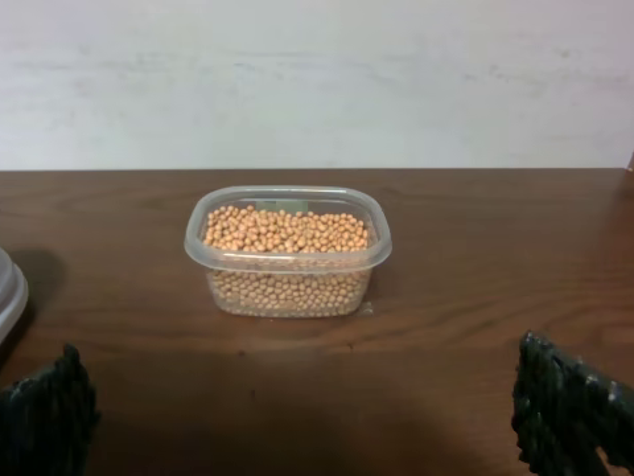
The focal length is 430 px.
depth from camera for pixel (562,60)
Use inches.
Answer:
The estimated depth of pixel (562,60) from the camera is 22.7 in.
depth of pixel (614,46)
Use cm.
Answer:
The camera is separated from pixel (614,46) by 57.5 cm.
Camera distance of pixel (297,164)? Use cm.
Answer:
The camera is separated from pixel (297,164) by 60.6 cm.
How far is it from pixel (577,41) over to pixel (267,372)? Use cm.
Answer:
Pixel (577,41) and pixel (267,372) sit about 57.2 cm from each other.
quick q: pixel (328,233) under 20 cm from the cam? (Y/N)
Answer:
N
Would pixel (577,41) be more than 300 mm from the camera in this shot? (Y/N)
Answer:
Y
